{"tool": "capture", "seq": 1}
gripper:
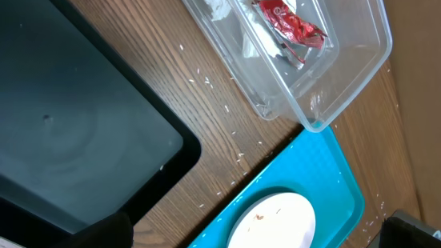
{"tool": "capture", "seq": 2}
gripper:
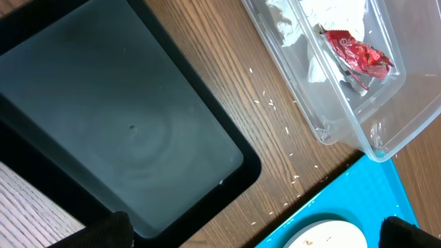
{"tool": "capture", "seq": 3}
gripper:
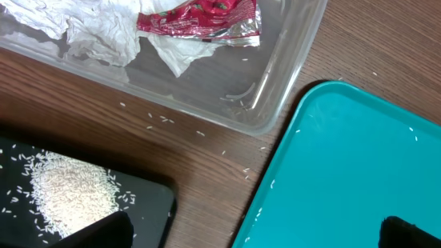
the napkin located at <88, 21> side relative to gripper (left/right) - left
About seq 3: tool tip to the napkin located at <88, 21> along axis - 8.8 inches
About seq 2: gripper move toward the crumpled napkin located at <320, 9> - 3.1 inches right, 2.7 inches up and 11.5 inches forward
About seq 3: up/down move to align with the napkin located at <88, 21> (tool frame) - 2.3 inches up
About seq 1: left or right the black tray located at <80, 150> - left
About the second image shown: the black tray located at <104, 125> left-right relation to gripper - left
